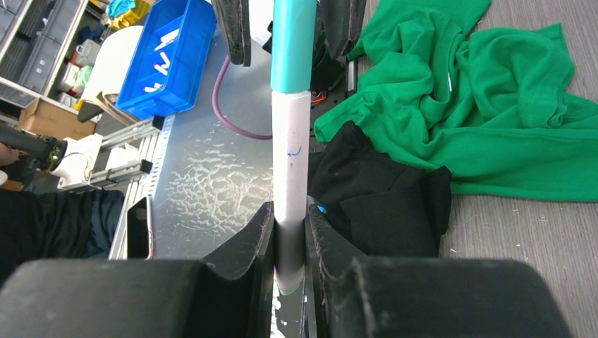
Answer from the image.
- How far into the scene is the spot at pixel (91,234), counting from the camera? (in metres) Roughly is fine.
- 0.85 meters
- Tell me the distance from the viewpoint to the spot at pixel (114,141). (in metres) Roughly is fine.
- 0.83 meters
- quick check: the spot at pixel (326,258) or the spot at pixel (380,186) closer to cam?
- the spot at pixel (326,258)
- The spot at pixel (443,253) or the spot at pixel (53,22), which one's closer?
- the spot at pixel (443,253)
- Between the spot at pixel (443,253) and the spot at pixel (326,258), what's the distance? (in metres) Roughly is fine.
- 0.29 meters
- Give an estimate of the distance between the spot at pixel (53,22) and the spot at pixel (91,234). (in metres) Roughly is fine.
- 3.56 meters
